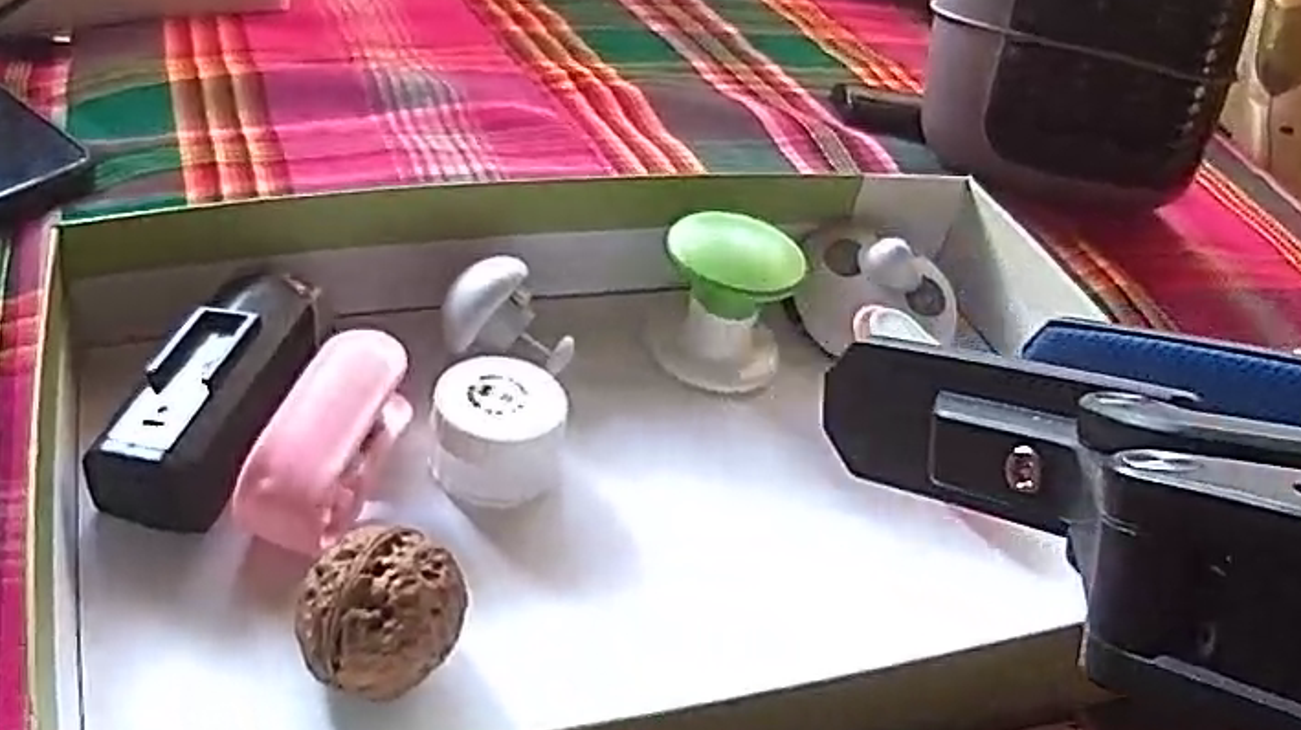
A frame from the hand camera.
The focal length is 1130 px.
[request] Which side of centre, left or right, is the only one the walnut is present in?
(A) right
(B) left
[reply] B
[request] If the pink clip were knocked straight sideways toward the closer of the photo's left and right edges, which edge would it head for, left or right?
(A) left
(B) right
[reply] A
